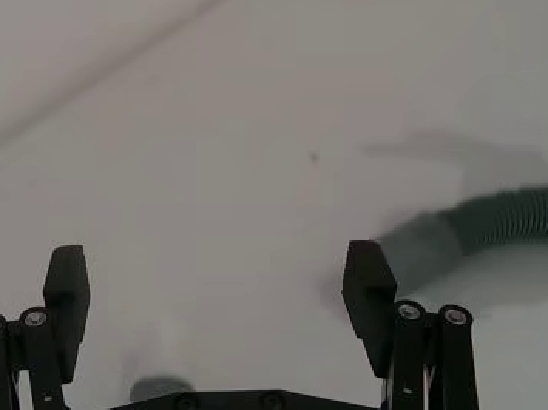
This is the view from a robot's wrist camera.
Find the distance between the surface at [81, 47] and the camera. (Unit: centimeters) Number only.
36.9

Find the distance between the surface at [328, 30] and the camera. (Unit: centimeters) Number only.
46.0

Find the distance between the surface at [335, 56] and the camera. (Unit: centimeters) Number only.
43.3

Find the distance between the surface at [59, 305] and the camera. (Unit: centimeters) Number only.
14.4

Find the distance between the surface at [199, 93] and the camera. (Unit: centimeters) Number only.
39.5

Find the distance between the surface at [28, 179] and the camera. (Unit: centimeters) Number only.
33.2

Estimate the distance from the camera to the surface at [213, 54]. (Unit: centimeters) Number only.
42.8

